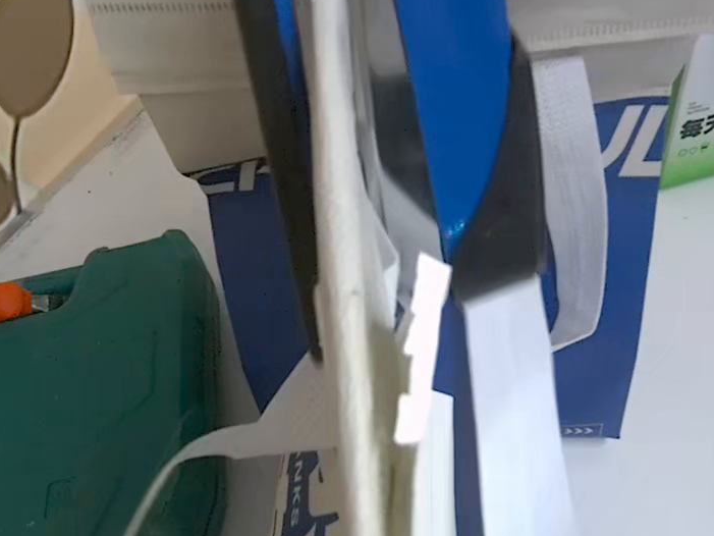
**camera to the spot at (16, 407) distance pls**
It's roughly 14.7 inches from the lens.

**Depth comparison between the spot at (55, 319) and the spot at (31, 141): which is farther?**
I think the spot at (31, 141).

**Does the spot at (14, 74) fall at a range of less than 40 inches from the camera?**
yes

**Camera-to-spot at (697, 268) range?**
It's about 16.6 inches away.

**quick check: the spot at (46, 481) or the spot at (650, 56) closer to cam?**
The spot at (650, 56), I think.

